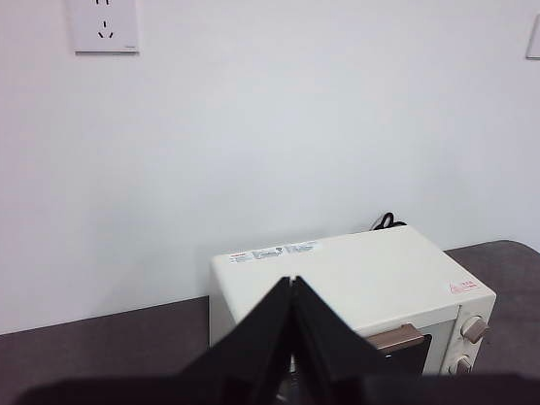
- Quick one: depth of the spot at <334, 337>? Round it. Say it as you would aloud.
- Nine centimetres.
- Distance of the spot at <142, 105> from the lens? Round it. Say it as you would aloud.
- Seventy centimetres.
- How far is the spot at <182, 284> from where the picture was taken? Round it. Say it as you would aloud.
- Eighty-eight centimetres.
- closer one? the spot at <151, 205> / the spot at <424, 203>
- The spot at <151, 205>.
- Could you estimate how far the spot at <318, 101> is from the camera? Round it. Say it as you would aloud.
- Eighty centimetres.
